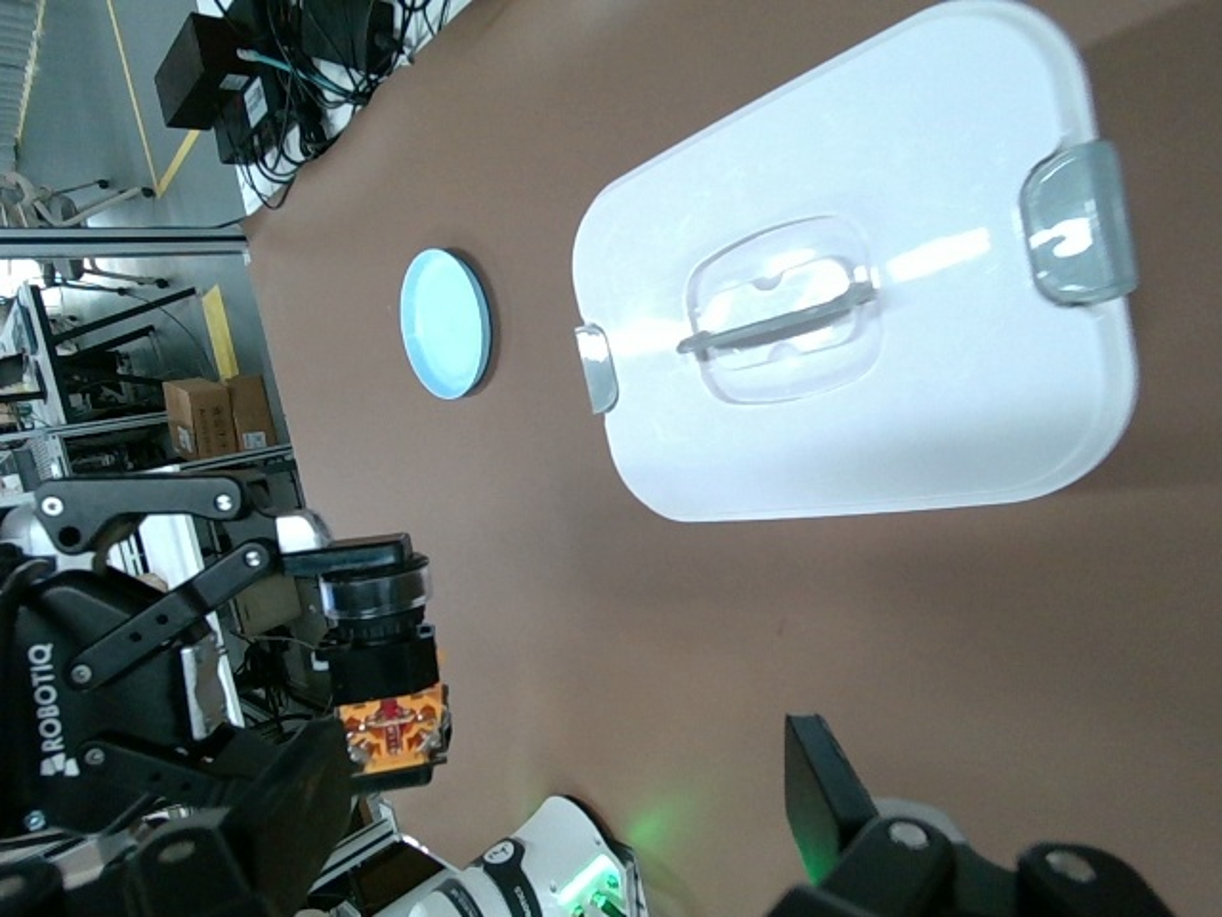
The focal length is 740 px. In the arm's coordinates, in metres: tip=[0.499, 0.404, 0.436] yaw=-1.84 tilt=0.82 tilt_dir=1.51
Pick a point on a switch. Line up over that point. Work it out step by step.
Switch: pixel (386, 721)
Spot straight below the gripper: (1013, 473)
Gap right in the picture: about -0.092 m
Gap up in the picture: about -0.044 m
Picture right, in the arm's axes = (cos(yaw), sin(yaw)) = (cos(-1.84), sin(-1.84)) = (-0.266, -0.964)
Picture up, in the arm's axes = (-sin(yaw), cos(yaw)) = (0.964, -0.266)
Move = gap right * picture right + gap up * picture up = -0.092 * (-0.266, -0.964) + (-0.044) * (0.964, -0.266) = (-0.018, 0.100) m
Target = tip + move = (0.499, 0.404) + (-0.018, 0.100) = (0.481, 0.504) m
Length of the move = sqrt((-0.018)^2 + 0.100^2) = 0.102 m
Lined up already (within 0.02 m)? 0.102 >= 0.02, so no
